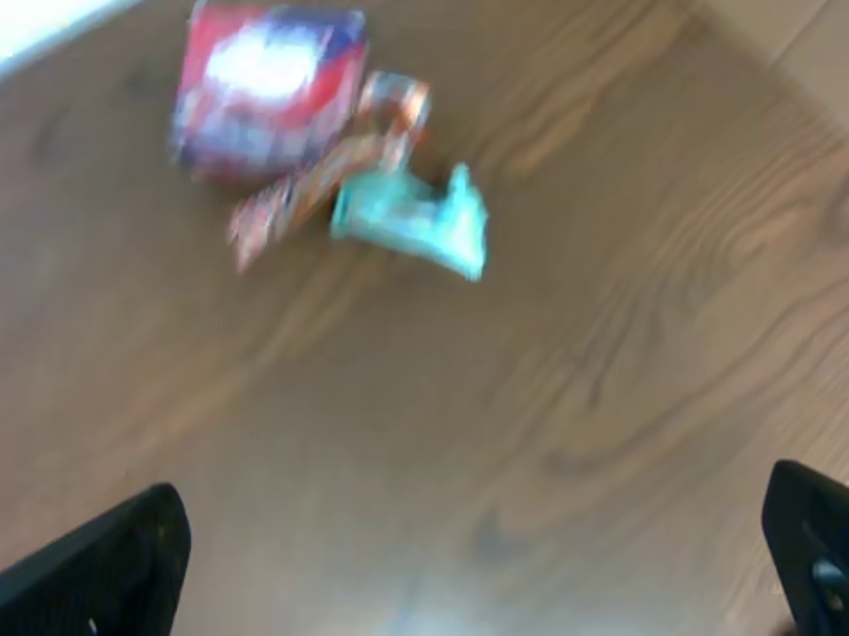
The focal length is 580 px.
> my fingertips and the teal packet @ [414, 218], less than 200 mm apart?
no
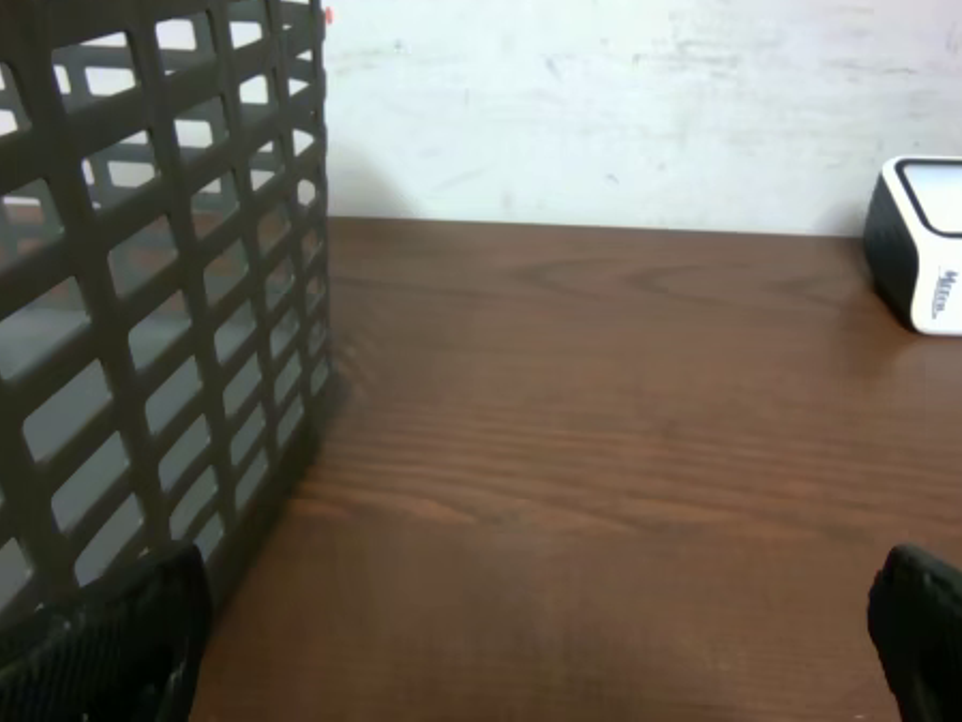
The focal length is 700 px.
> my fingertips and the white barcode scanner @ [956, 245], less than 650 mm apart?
yes
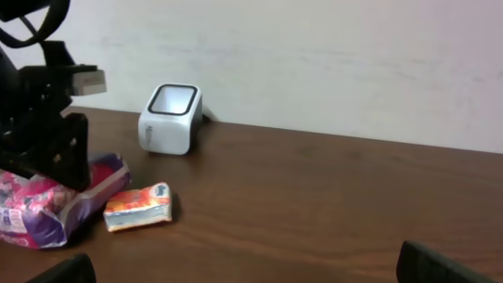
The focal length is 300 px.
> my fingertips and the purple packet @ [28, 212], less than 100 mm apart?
no
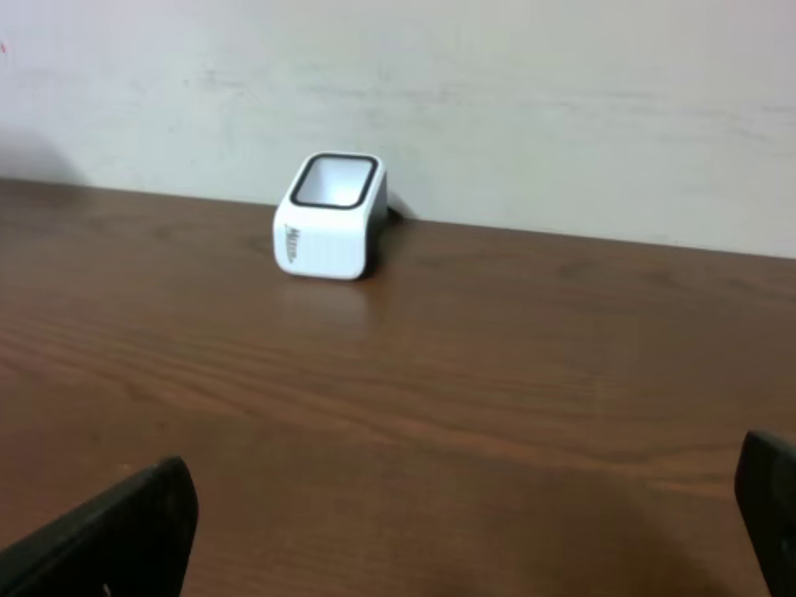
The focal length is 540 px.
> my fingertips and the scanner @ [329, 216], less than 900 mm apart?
yes
